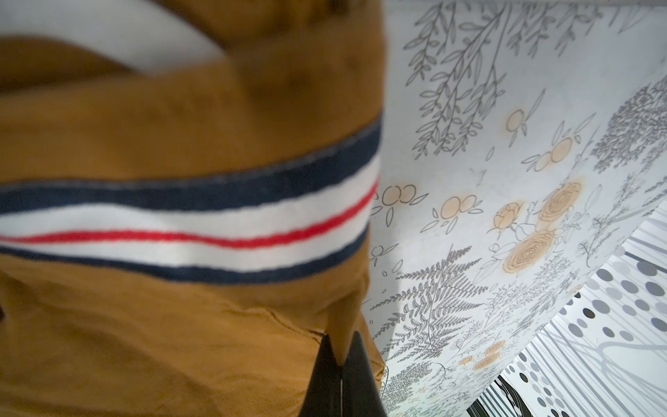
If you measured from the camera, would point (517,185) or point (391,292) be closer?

Point (517,185)

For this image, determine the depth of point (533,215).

5.8 in

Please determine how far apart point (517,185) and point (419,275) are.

2.8 in

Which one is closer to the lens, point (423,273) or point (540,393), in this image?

Point (423,273)

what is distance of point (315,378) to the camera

2.7 in

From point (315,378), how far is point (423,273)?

3.8 in

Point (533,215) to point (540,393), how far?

15.3 in

